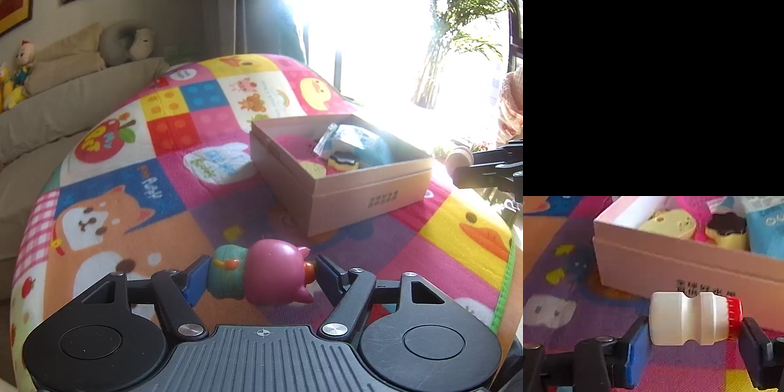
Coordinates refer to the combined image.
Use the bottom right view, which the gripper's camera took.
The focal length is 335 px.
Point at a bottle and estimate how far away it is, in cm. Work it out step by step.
Position in the image: (695, 319)
Edges: (649, 319), (741, 319)
Apparent size = 741 − 649 = 92 px
Physical size ≈ 3.4 cm
Depth = focal length × physical size / apparent size = 335 × 3.4 / 92 = 12.4 cm
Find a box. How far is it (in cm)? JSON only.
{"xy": [717, 264], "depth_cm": 23.9}
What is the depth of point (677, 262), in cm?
24.8
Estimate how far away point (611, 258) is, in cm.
27.2
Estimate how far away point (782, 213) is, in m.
0.290
